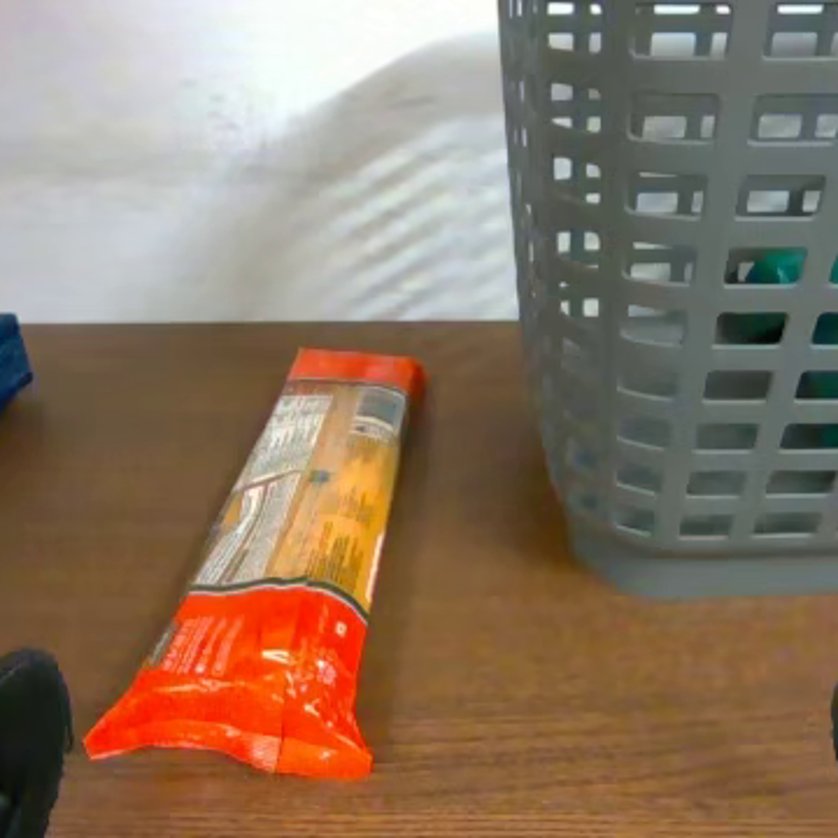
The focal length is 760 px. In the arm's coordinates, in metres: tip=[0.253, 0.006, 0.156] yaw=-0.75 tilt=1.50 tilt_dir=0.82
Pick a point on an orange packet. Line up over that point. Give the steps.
Orange packet: at (247, 678)
Going straight down, the gripper lands: below the picture
Gap right in the picture ≈ -0.076 m
Gap up in the picture ≈ 0.118 m
Picture right, in the arm's axes = (cos(yaw), sin(yaw)) = (cos(-0.75), sin(-0.75)) = (0.732, -0.682)
Picture up, in the arm's axes = (-sin(yaw), cos(yaw)) = (0.682, 0.732)
Move = gap right × picture right + gap up × picture up = -0.076 × (0.732, -0.682) + 0.118 × (0.682, 0.732) = (0.025, 0.138) m
Target = tip + move = (0.253, 0.006) + (0.025, 0.138) = (0.278, 0.144) m
Distance to move = √(0.025² + 0.138²) = 0.140 m
Lined up to begin with (within 0.02 m)? 0.140 ≥ 0.02, so no
